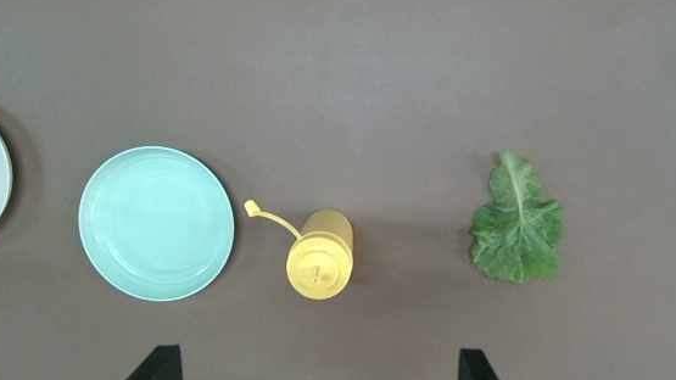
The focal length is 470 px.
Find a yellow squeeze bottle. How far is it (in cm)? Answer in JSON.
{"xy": [319, 266], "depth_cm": 44.0}
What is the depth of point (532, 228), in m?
0.589
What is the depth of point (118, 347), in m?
0.637
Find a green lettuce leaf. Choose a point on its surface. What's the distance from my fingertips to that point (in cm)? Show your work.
Where the fingertips would meet: at (325, 361), depth ≈ 16.4 cm
Green lettuce leaf: at (517, 229), depth ≈ 58.7 cm
Ahead = object depth - fingertip depth = 58.7 - 16.4 = 42.3 cm
Right of the fingertips ≈ 21.1 cm
Down from the fingertips ≈ -1.0 cm
Total distance = sqrt(ahead^2 + right^2 + down^2) = sqrt(42.3^2 + 21.1^2 + (-1.0)^2) = 47.3 cm
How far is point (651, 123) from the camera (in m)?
0.583
